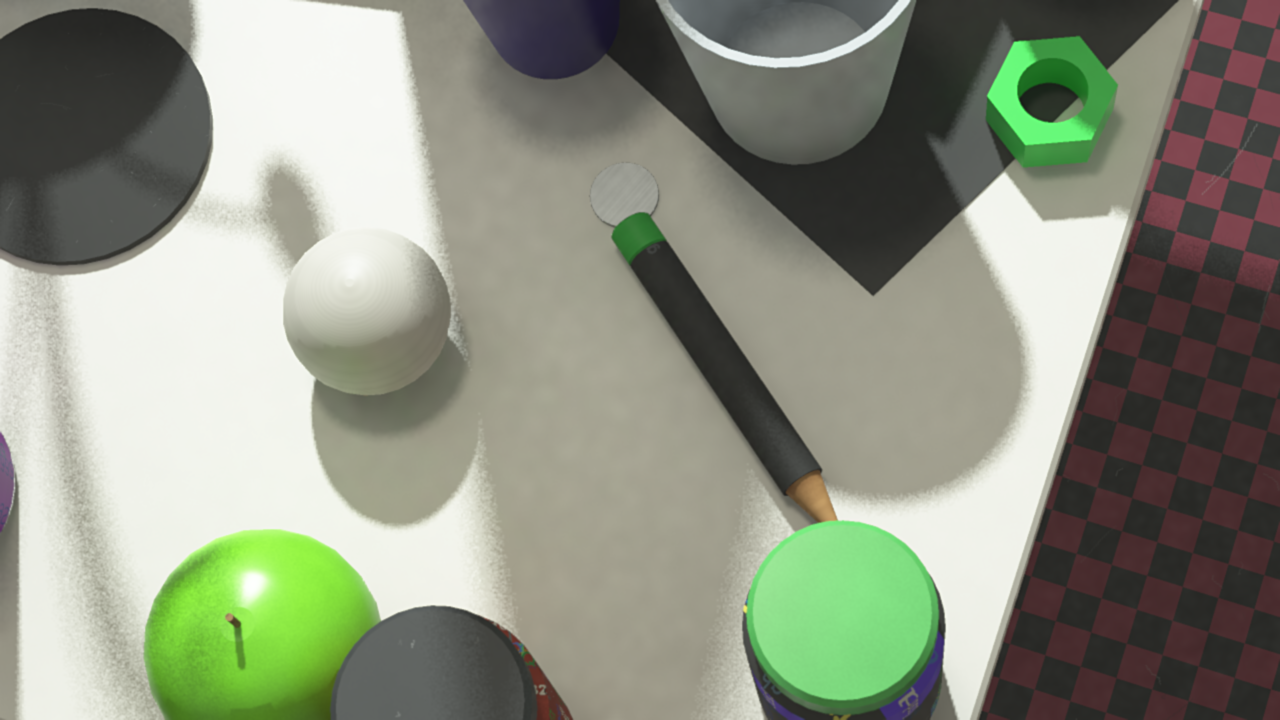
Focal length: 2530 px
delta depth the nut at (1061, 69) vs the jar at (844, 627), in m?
Close to 0.138m.
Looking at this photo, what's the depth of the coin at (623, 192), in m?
The coin at (623, 192) sits about 0.887m away.
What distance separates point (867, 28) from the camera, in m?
That's 0.890m.
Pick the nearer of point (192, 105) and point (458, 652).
Should be point (458, 652).
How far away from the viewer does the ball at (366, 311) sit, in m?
It's about 0.826m away.
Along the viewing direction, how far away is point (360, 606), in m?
Approximately 0.800m.
